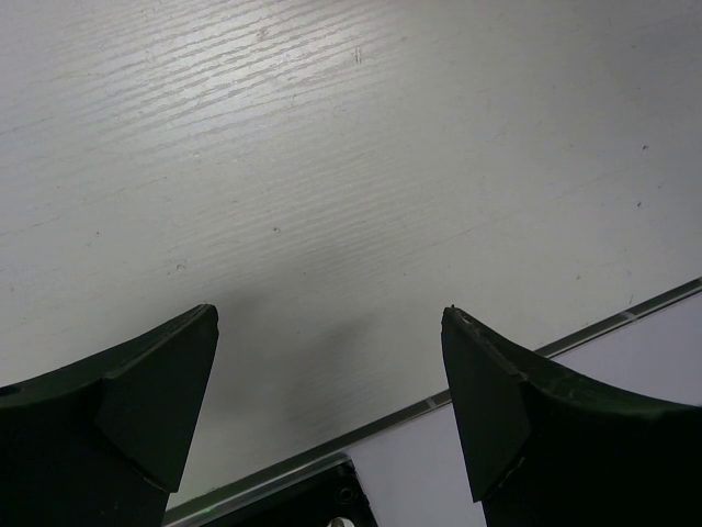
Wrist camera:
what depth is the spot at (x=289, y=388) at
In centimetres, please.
25.2 centimeters, roughly.

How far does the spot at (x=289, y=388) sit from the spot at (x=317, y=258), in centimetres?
Close to 7.9 centimeters.

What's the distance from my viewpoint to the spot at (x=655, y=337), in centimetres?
About 29.7 centimeters.

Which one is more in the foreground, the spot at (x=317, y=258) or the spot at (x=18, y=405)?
The spot at (x=18, y=405), it seems.

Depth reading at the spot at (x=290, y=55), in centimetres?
It's 21.3 centimeters away.

